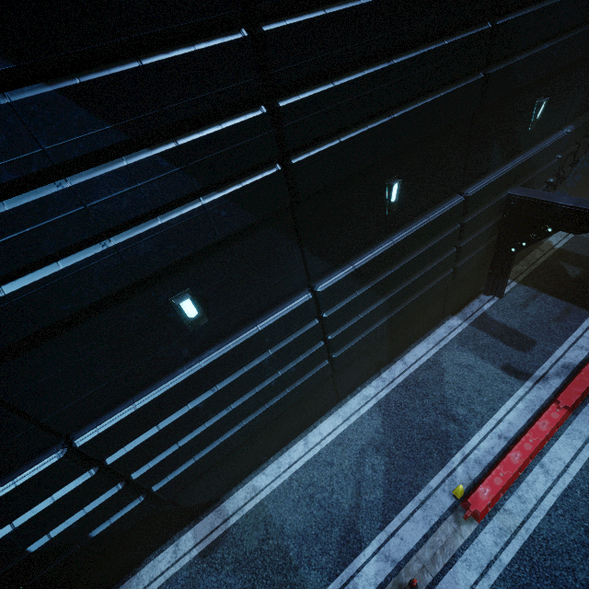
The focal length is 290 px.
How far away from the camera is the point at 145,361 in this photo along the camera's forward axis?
5.89m

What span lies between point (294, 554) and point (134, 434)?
5.88m

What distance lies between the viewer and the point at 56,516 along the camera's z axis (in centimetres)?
617

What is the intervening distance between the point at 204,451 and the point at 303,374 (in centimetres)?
336

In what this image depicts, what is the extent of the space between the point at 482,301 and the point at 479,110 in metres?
8.40

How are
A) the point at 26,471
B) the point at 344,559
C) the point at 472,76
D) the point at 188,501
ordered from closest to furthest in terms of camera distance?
the point at 26,471
the point at 472,76
the point at 344,559
the point at 188,501

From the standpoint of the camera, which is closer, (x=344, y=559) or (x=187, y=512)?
(x=344, y=559)

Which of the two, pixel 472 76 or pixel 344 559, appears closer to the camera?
pixel 472 76

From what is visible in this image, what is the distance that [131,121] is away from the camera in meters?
3.90

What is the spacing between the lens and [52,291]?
4.29m

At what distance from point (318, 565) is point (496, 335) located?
1028cm

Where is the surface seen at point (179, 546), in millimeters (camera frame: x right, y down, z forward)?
(-3557, 7752, 9070)

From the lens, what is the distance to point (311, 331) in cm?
803

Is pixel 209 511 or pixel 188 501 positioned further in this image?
pixel 209 511

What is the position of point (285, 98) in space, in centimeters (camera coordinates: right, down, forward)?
(-15, -328, 492)

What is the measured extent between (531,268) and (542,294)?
72.5 inches

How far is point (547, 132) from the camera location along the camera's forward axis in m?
10.6

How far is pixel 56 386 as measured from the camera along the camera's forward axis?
516cm

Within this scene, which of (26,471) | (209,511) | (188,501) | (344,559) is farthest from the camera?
(209,511)

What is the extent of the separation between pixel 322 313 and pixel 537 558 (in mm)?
7973

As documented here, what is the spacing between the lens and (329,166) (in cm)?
591

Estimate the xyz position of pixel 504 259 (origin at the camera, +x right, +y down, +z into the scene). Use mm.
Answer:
(8725, -1432, 12219)

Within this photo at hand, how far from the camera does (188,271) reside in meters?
5.52
